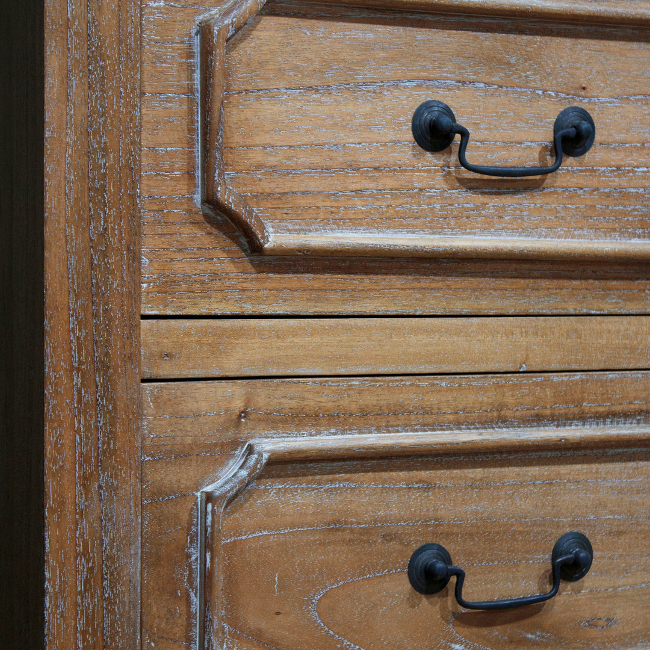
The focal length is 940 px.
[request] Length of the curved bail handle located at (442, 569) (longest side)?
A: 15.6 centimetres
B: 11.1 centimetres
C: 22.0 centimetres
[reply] B: 11.1 centimetres
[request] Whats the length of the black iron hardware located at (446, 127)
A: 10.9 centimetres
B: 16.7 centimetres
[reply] A: 10.9 centimetres
